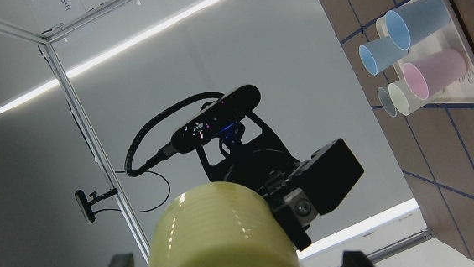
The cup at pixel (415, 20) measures 2.6 in across.
